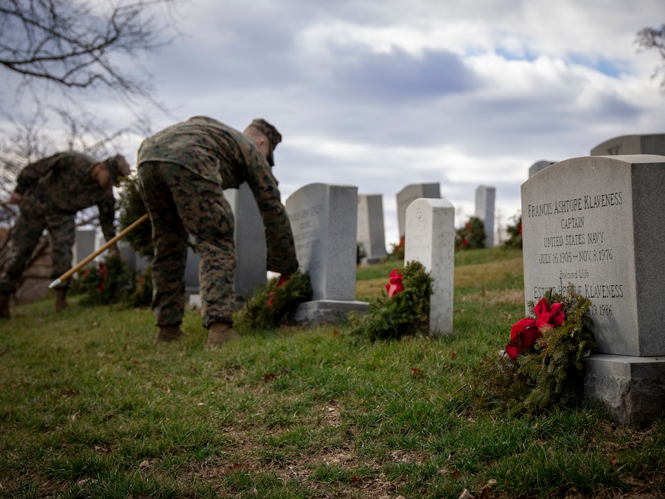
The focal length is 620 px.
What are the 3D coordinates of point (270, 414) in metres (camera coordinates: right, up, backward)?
(-0.42, -1.12, -4.19)

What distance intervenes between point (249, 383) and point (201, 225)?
72.5 inches

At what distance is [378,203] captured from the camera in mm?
18595

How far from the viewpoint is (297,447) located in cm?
365

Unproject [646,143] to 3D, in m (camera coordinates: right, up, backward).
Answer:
(5.29, 1.79, -10.38)

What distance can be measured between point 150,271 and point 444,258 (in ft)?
22.1

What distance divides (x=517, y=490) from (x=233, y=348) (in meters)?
3.52

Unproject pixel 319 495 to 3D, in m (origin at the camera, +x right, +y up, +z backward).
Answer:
(-0.06, -1.22, -3.07)

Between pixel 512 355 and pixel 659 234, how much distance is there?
1070 millimetres

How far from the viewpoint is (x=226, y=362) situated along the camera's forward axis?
542 cm

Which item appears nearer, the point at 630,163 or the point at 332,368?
the point at 630,163

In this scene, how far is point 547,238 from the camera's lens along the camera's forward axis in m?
4.15

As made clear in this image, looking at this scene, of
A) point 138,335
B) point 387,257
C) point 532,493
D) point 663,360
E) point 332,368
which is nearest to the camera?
point 532,493

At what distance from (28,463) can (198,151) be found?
3345 mm

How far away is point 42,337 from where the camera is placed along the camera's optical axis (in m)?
8.15

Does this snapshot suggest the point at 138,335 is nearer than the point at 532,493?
No

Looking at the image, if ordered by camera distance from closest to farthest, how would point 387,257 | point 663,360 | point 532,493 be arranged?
point 532,493, point 663,360, point 387,257

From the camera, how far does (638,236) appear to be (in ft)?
11.2

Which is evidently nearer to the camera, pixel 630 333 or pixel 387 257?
pixel 630 333

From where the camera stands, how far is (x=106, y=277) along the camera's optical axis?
1218 cm

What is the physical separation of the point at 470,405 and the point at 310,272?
385 cm

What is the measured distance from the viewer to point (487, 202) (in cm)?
1657

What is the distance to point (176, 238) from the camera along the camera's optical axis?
672 centimetres
